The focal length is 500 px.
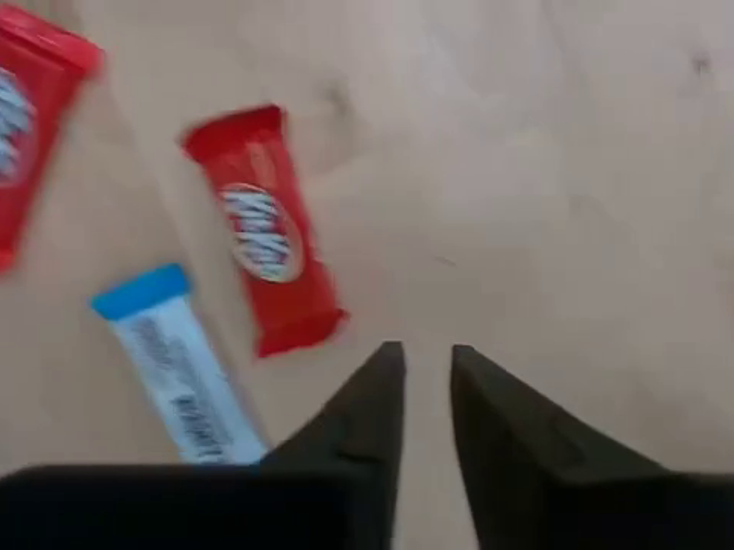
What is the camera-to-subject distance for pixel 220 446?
7.45 inches

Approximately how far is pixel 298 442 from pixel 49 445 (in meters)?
0.181

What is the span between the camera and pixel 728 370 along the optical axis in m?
0.186

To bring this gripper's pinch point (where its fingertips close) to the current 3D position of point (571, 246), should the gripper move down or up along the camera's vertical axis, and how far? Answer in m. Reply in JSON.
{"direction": "up", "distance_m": 0.030}

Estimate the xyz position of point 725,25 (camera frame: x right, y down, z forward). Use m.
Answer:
(0.127, -0.088, 0.168)

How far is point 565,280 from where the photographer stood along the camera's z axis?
183mm

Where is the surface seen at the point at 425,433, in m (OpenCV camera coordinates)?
(0.023, 0.062, 0.192)

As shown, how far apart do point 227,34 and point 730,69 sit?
0.178 m

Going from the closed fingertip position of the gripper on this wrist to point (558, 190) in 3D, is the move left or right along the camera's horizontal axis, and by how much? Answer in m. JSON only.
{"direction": "right", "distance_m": 0.055}

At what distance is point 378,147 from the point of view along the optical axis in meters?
0.177

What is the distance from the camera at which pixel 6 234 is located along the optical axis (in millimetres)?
177

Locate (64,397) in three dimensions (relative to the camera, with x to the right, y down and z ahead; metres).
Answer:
(-0.115, 0.047, 0.193)

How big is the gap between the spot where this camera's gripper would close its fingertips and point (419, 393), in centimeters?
8.6

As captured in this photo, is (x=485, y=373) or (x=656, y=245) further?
(x=656, y=245)

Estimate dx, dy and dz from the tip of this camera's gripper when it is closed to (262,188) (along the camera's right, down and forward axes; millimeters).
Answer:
(-50, -48, 61)

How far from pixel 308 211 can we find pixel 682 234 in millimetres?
139

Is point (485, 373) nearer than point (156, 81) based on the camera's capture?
Yes

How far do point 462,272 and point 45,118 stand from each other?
0.153 metres

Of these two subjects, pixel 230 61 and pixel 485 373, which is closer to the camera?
pixel 485 373

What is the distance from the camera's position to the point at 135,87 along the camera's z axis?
0.575ft

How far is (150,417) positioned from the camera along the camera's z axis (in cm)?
19.3

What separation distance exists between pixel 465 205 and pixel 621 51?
7.7 cm

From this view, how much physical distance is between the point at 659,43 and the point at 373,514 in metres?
0.192

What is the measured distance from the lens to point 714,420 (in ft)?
0.621

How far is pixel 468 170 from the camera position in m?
0.177
